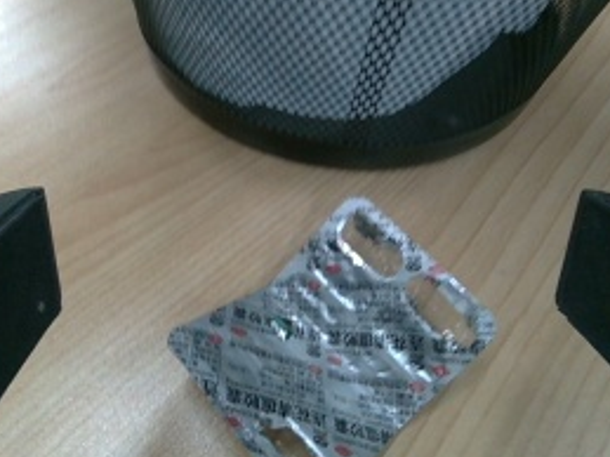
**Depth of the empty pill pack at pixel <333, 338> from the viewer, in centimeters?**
approx. 15.6 cm

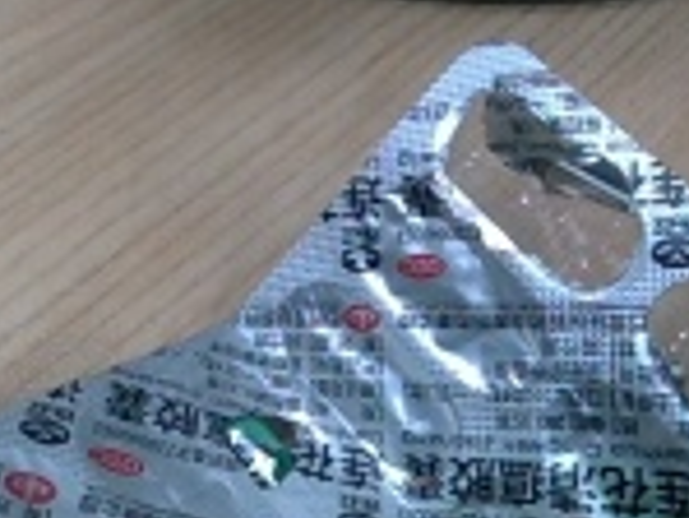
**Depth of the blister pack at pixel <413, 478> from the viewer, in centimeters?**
approx. 9.5 cm

